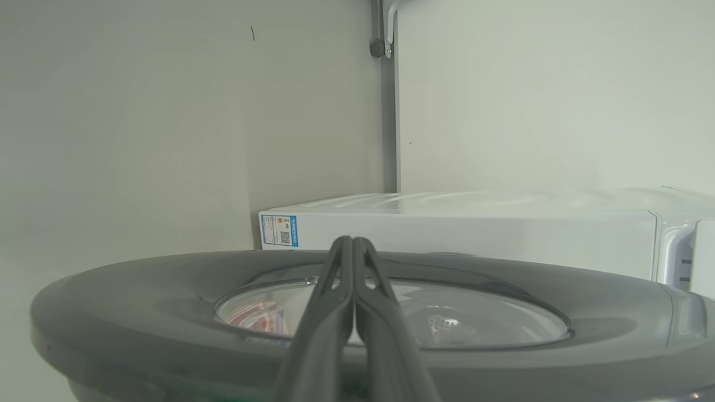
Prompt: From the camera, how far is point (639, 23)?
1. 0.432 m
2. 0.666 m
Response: 2

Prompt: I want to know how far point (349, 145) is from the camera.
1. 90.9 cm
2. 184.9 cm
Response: 1

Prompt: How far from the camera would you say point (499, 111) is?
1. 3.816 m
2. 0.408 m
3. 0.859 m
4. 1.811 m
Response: 3

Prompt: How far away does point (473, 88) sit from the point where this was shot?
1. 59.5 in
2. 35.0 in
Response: 2

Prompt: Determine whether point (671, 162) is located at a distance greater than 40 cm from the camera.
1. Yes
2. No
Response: 1

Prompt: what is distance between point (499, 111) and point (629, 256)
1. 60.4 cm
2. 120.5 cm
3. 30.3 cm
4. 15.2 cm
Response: 1

